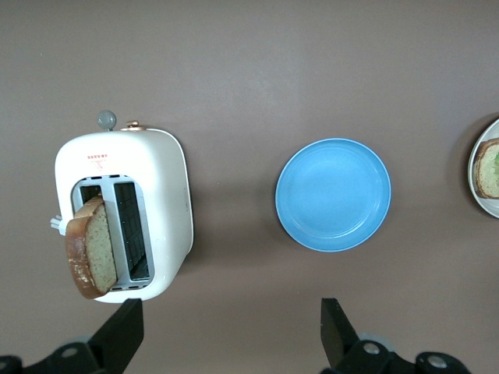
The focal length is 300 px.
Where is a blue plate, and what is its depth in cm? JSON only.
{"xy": [334, 195], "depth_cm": 53.2}
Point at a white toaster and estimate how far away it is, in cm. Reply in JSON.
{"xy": [156, 178], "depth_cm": 36.9}
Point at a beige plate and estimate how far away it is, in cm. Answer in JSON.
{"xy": [475, 187], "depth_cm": 52.0}
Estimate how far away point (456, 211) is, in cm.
54.9
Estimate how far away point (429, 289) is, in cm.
57.7
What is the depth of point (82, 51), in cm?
48.2
